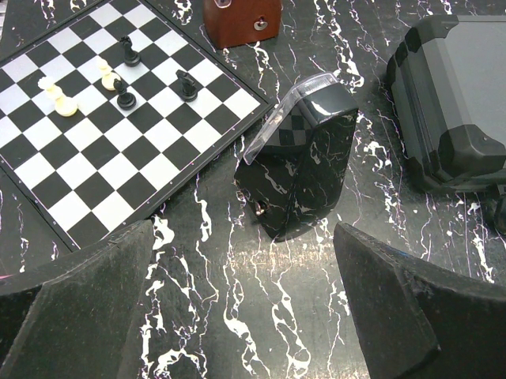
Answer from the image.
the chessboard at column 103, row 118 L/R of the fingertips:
Left
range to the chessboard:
15.7 inches
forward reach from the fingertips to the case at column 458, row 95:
8.6 inches
